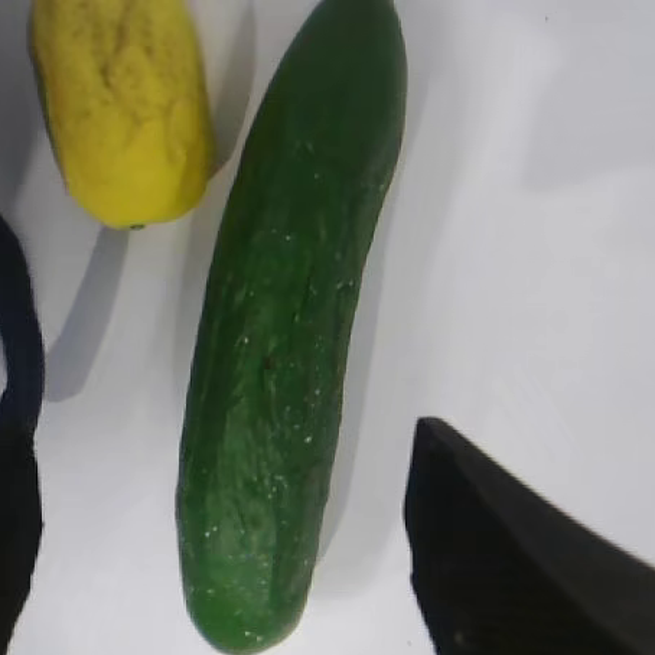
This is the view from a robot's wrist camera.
Input: Give the straight-line distance between the lemon at pixel [123, 108] and the tool tip.
Output: about 102 millimetres
Input: Say whether the cucumber at pixel [287, 333] is left of the gripper.
Output: no
Input: If we only count the gripper's forward direction, how far is the cucumber at pixel [287, 333] from the fingertips?
Output: about 59 millimetres
